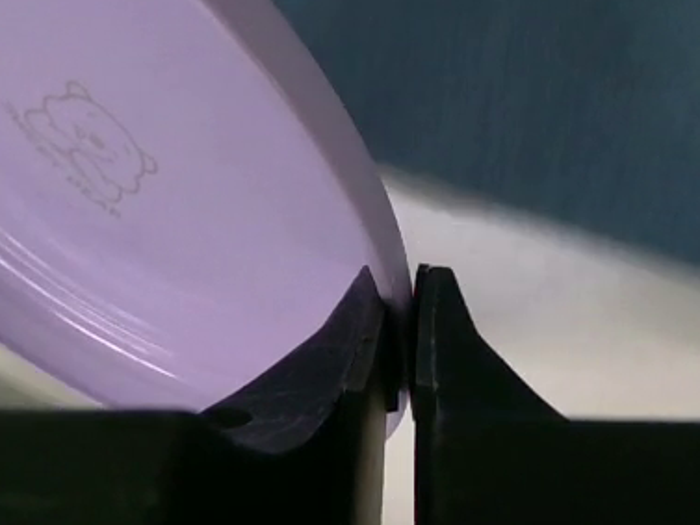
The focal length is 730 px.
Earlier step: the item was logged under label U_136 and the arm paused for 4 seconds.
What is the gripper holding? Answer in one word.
Plate
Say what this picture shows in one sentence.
It is a close-up from a gripper's camera of two dark fingers pinching the edge of a lilac dish, with pale and dark teal areas behind.
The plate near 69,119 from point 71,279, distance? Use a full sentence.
The estimated distance from point 71,279 to the plate near 69,119 is 6.5 cm.
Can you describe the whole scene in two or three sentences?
A pair of dark gripper fingers is closed around the rim of a light purple plate with a small cartoon bear printed on it. The plate is tilted and fills much of the left side of the view. Behind it are a pale surface and a dark blue-green area.
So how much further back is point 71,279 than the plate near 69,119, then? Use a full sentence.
With the plate near 69,119 set to zero depth, point 71,279 sits at 5.2 cm.
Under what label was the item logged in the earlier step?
The item was logged under label U_136.
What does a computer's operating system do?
It manages the computer's hardware and lets other programs run on it.
